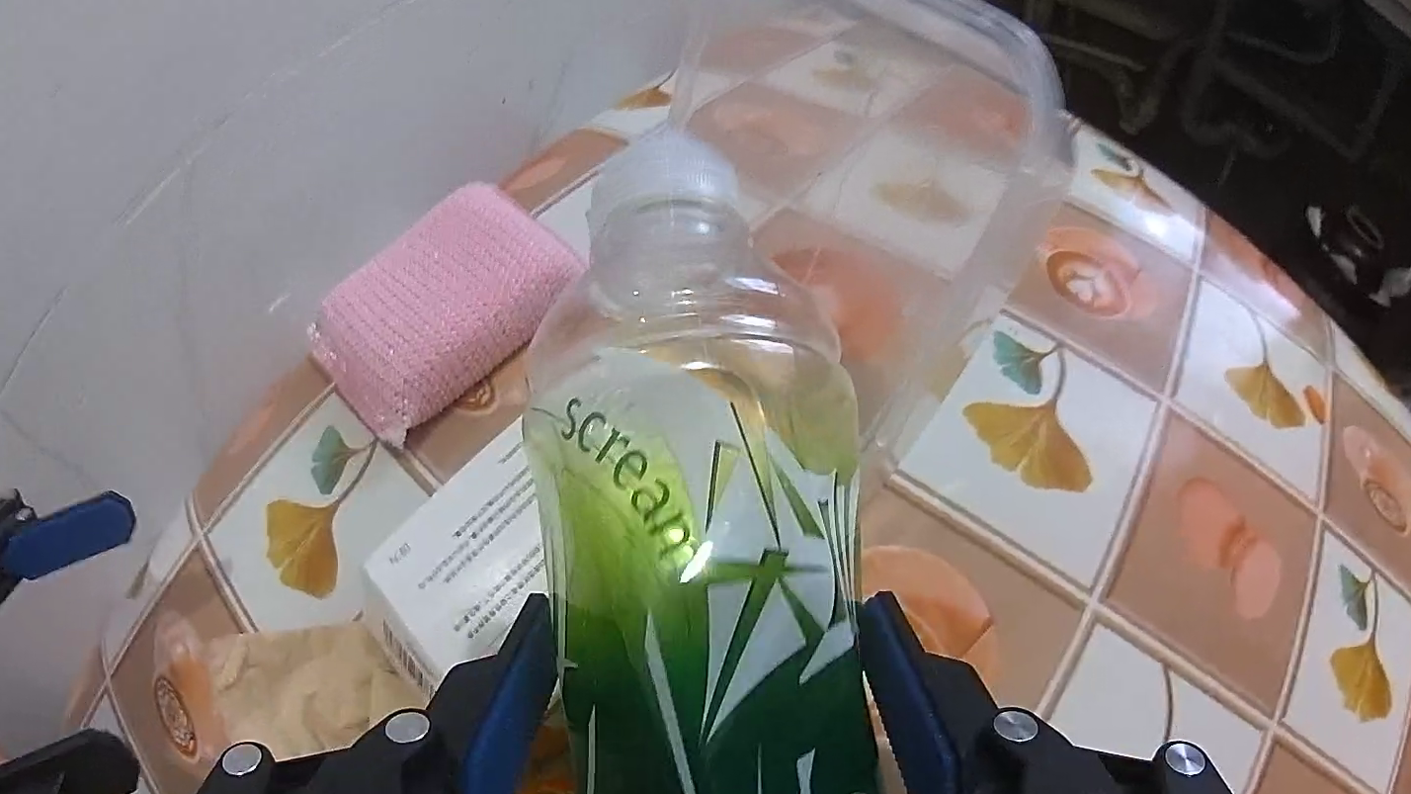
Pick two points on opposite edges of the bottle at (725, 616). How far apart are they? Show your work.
Actual size ≈ 4.6 cm
Edge pixels: (558, 637), (853, 601)
Size in the image = sqrt((853 - 558)^2 + (637 - 601)^2) = 297 px
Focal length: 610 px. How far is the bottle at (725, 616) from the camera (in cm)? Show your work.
Distance from the camera = focal length * actual size / size in the image = 610 * 4.6 / 297 = 9.4 cm
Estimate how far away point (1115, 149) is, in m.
0.272
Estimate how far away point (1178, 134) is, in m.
0.810
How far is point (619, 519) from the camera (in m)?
0.087
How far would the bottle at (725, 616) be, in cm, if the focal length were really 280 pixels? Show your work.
Distance from the camera = focal length * actual size / size in the image = 280 * 4.6 / 297 = 4.3 cm
